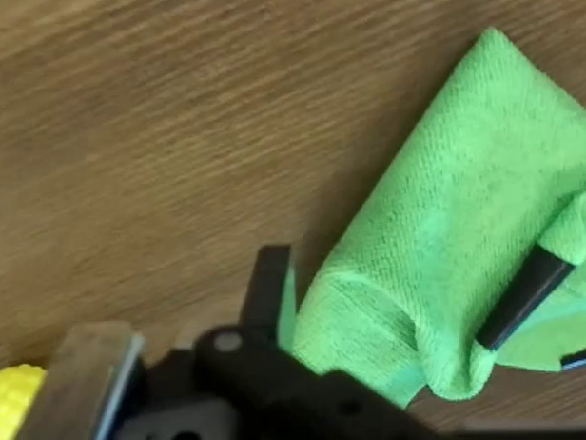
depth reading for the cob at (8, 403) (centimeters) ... 29.4
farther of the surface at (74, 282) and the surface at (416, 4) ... surface at (74, 282)
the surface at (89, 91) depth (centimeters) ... 26.6
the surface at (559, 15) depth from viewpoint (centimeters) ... 26.0
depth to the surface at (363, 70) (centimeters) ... 26.7
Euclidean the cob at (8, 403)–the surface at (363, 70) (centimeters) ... 19.2
